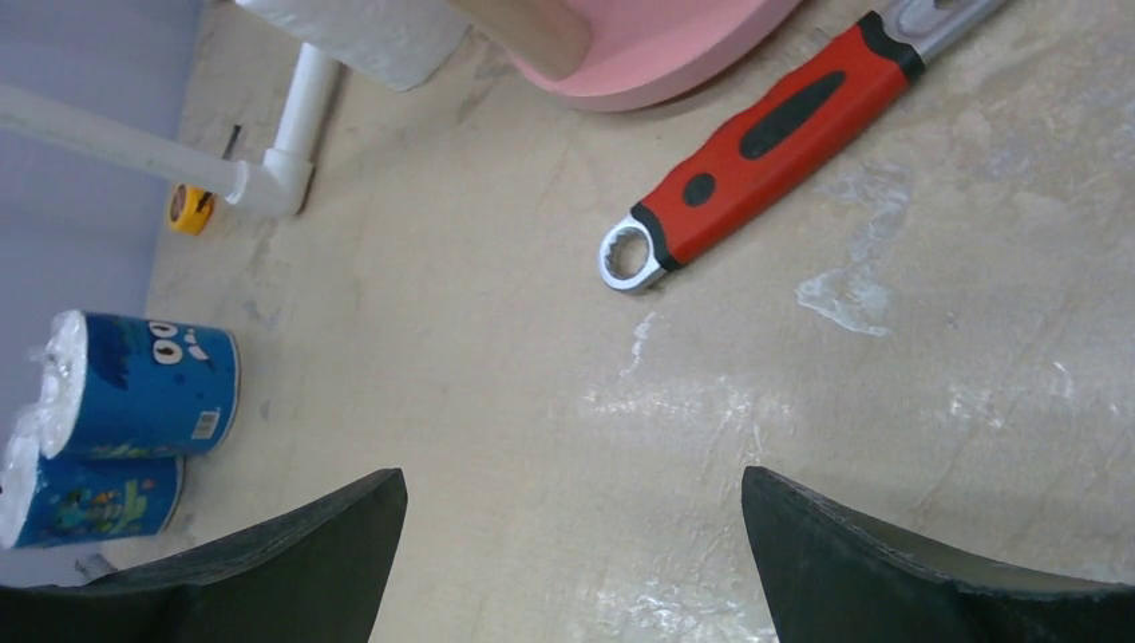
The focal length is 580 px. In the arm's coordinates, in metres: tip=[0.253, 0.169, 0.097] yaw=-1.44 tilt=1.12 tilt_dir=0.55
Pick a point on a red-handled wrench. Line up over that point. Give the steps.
Red-handled wrench: at (774, 144)
Going straight down, the gripper lands at: (724, 469)
Offset right in the picture ≈ 0.035 m
Offset up in the picture ≈ 0.111 m
Picture right, in the arm's axes = (cos(yaw), sin(yaw)) = (cos(-1.44), sin(-1.44)) = (0.130, -0.991)
Picture up, in the arm's axes = (-sin(yaw), cos(yaw)) = (0.991, 0.130)
Move = offset right * picture right + offset up * picture up = 0.035 * (0.130, -0.991) + 0.111 * (0.991, 0.130) = (0.115, -0.020) m
New position = tip + move = (0.253, 0.169) + (0.115, -0.020) = (0.368, 0.149) m
Distance to move = sqrt(0.115^2 + (-0.020)^2) = 0.117 m
Already lined up (within 0.02 m)? 0.117 >= 0.02, so no
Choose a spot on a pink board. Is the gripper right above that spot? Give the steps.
Pink board: at (668, 43)
Going straight down, the gripper lands at: (724, 469)
Offset right in the picture ≈ 0.003 m
Offset up in the picture ≈ 0.160 m
Picture right, in the arm's axes = (cos(yaw), sin(yaw)) = (cos(-1.44), sin(-1.44)) = (0.130, -0.991)
Picture up, in the arm's axes = (-sin(yaw), cos(yaw)) = (0.991, 0.130)
Move = offset right * picture right + offset up * picture up = 0.003 * (0.130, -0.991) + 0.160 * (0.991, 0.130) = (0.159, 0.018) m
New position = tip + move = (0.253, 0.169) + (0.159, 0.018) = (0.412, 0.187) m
Distance to move = sqrt(0.159^2 + 0.018^2) = 0.160 m
Lined up (within 0.02 m)? 0.160 >= 0.02, so no
